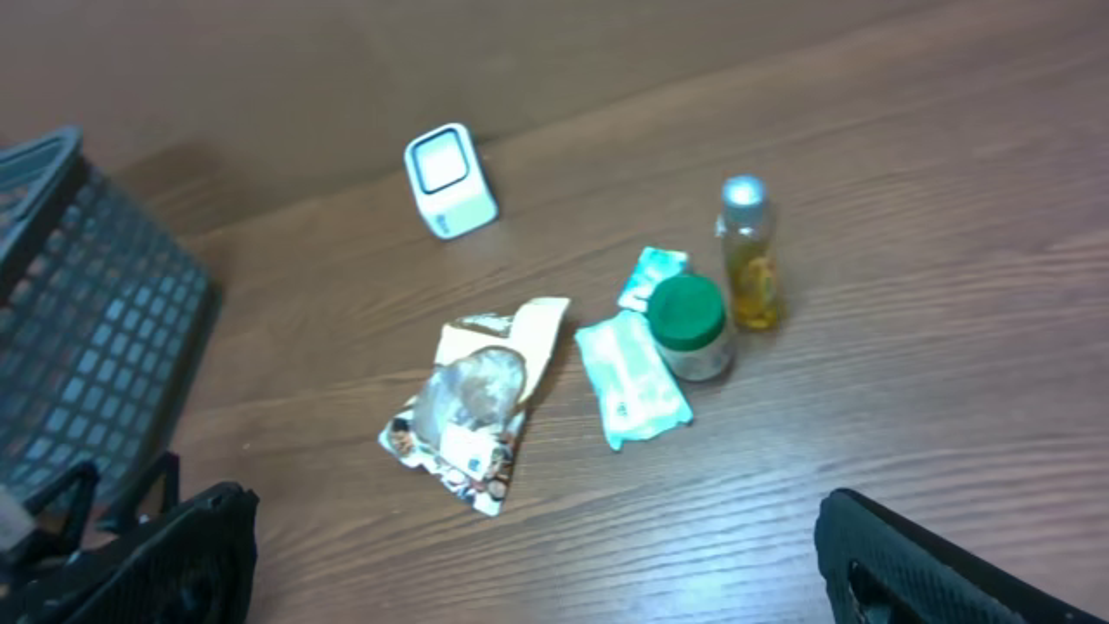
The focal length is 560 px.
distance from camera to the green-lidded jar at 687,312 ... 47cm.
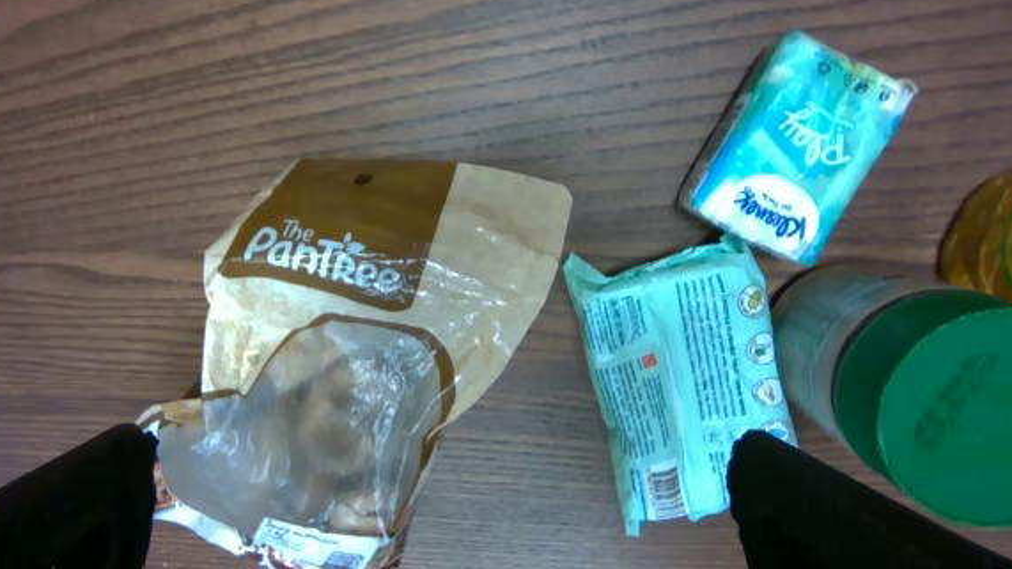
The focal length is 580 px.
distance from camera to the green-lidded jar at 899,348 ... 17cm.
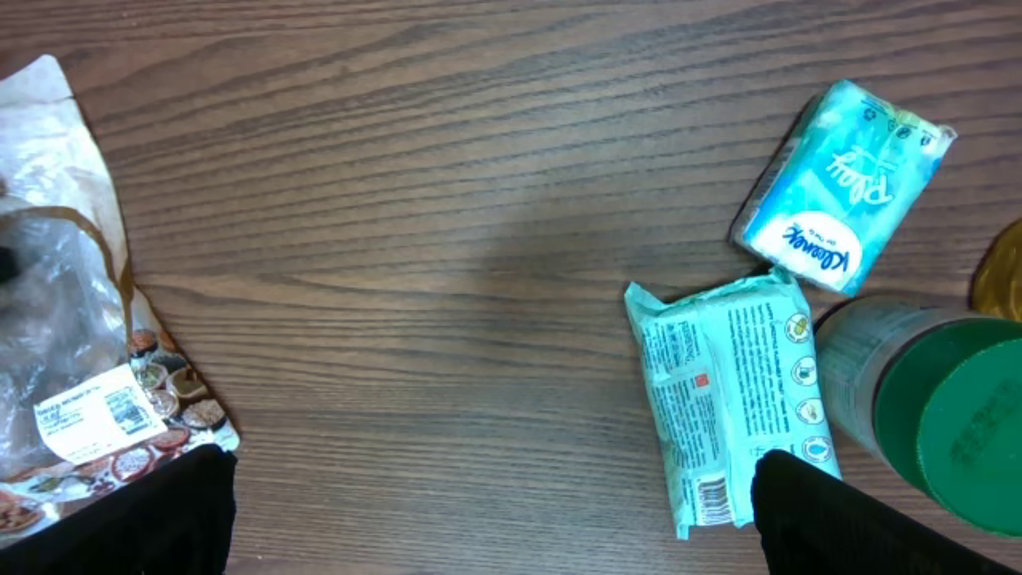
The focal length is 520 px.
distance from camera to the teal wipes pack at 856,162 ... 20cm.
